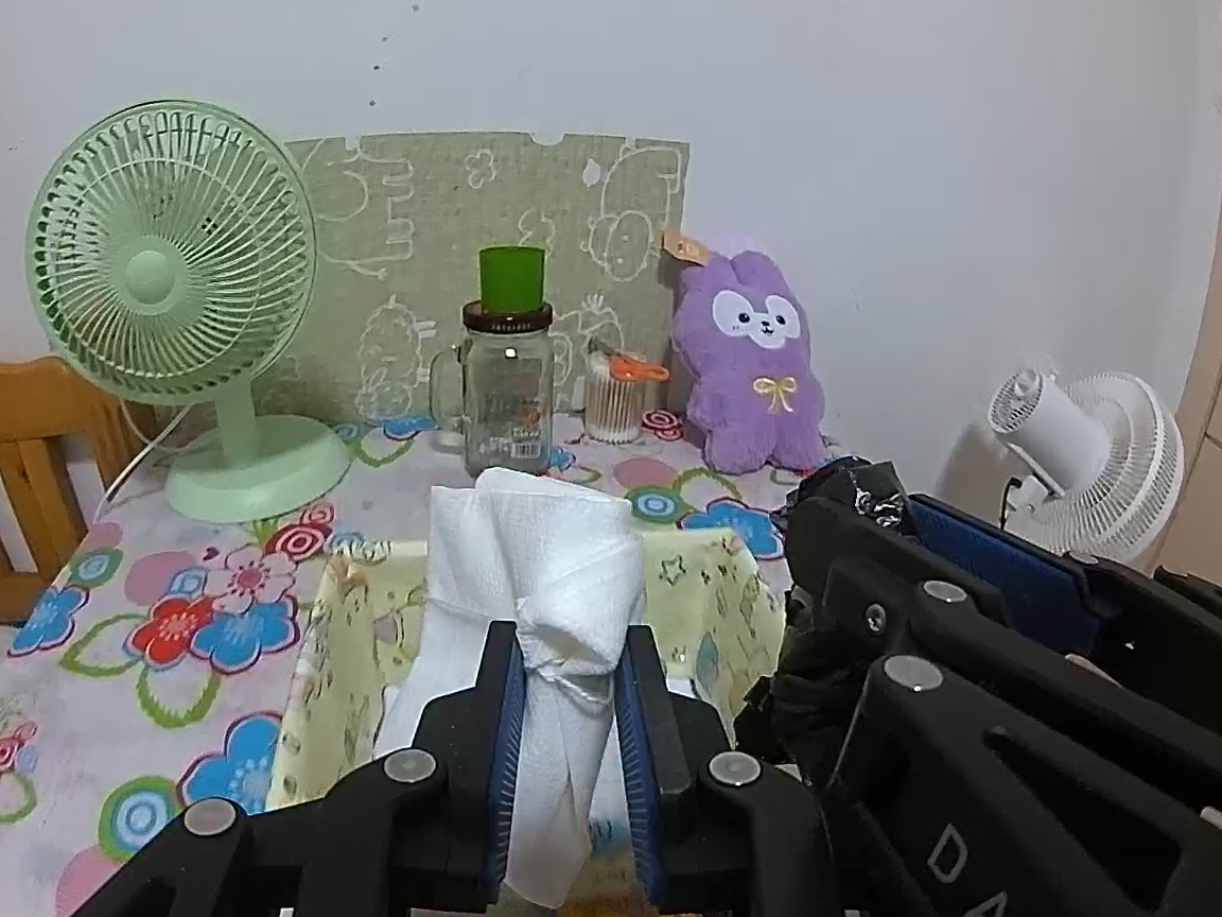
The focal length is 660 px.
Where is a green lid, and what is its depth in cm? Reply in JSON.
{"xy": [511, 274], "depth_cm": 48.3}
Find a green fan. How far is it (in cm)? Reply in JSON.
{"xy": [170, 259], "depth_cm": 33.5}
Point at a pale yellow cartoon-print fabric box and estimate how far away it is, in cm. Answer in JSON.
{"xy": [717, 623], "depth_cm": 30.9}
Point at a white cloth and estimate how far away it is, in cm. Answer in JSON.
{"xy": [546, 556], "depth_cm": 11.9}
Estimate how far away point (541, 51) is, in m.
0.511
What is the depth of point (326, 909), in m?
0.049
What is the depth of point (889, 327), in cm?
70.3
